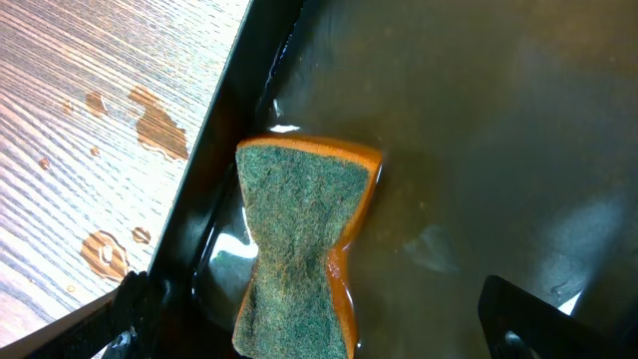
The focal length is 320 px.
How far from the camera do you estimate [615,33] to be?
0.12 meters

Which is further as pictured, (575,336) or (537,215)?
(537,215)

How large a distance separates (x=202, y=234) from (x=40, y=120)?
0.11 m

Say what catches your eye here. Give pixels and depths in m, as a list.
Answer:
- green-and-orange sponge (304, 239): 0.120 m

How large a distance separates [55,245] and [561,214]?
0.822ft

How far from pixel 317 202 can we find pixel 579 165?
10.4 cm

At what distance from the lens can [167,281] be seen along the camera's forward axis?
0.466 ft

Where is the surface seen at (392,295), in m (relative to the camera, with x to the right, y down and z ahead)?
(0.033, 0.053, 0.148)

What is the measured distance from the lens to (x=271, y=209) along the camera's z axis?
11.9cm

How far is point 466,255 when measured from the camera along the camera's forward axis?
0.14 m

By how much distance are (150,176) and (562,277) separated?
0.19 meters

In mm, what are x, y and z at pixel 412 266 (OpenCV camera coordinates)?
(41, 38, 144)

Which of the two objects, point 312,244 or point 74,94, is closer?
point 312,244

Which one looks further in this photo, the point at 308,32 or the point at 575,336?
the point at 308,32

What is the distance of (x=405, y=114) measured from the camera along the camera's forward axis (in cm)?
13.3

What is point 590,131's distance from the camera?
123 mm

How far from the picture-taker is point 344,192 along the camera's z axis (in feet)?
0.38

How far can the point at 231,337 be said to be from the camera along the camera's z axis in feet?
0.52
